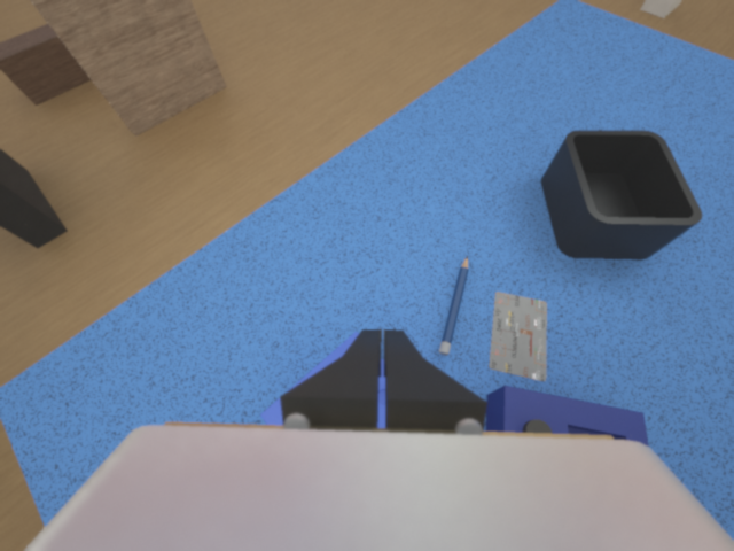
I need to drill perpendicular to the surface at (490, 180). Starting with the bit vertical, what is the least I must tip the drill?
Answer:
roughly 0°
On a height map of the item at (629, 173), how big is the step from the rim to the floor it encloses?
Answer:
roughly 59 mm
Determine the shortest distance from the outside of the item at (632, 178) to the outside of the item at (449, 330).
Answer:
roughly 108 mm
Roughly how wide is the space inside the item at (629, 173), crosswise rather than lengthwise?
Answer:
roughly 93 mm
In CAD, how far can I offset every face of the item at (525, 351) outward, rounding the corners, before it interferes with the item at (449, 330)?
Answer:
roughly 34 mm
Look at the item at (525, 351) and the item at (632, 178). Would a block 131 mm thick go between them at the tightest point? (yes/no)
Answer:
no
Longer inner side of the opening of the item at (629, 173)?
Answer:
roughly 116 mm
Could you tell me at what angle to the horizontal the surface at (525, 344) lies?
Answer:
roughly 0°
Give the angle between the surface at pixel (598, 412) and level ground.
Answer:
roughly 0°
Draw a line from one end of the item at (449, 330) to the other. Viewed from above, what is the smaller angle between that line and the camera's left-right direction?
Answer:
roughly 71°
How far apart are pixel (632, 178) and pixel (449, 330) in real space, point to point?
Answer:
roughly 307 mm
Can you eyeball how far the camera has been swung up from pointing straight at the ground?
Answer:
roughly 28°
